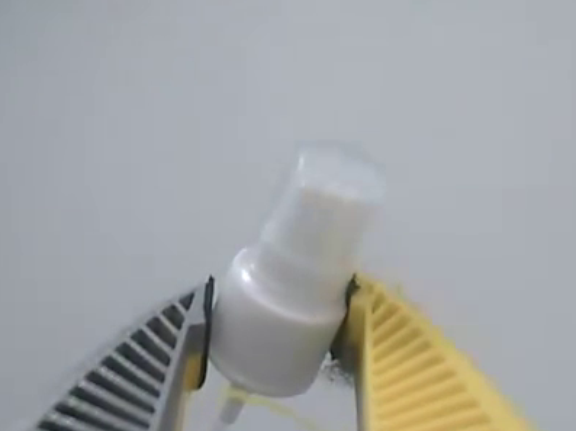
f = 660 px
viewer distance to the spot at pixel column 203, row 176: 24 in
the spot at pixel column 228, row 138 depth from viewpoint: 23 in
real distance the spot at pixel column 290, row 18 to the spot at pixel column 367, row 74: 4 in
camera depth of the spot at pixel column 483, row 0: 19 in
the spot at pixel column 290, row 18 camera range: 22 in
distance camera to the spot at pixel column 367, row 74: 21 in
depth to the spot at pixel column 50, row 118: 27 in
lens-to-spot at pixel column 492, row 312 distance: 20 in
